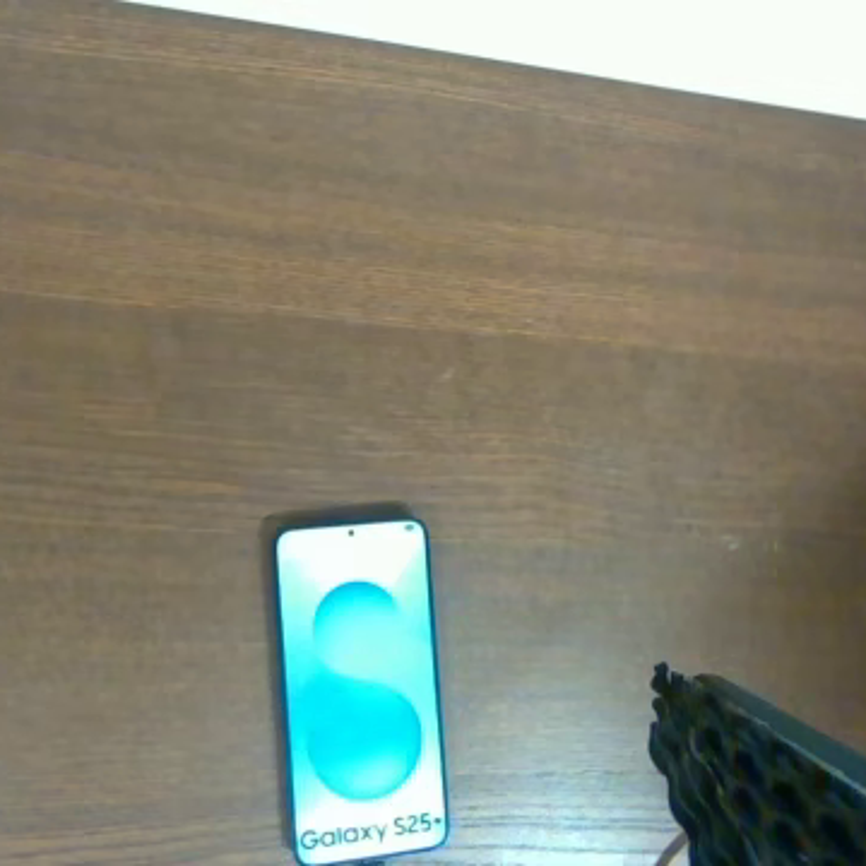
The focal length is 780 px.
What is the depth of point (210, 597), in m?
0.367
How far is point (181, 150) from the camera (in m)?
0.380
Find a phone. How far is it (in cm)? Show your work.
Pixel: (350, 566)
Edges: (284, 695), (438, 684)
Apparent size = sqrt((438 - 284)**2 + (695 - 684)**2) = 154 px
Actual size ~ 7.4 cm
Distance from the camera = focal length * actual size / apparent size = 780 * 7.4 / 154 = 37.5 cm
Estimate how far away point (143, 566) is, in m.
0.362
